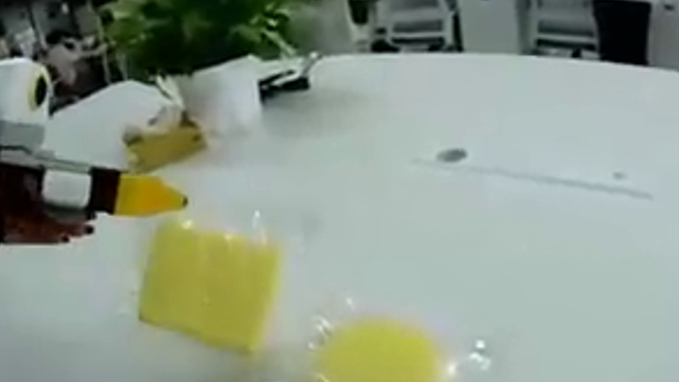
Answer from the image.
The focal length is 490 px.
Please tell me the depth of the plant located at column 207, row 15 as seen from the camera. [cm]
71.4 cm.

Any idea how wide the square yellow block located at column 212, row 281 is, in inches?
Around 3.6 in, I'd say.

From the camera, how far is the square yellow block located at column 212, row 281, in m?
Estimated at 0.326 m.

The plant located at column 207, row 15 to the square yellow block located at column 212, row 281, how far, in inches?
Looks like 22.7 in.

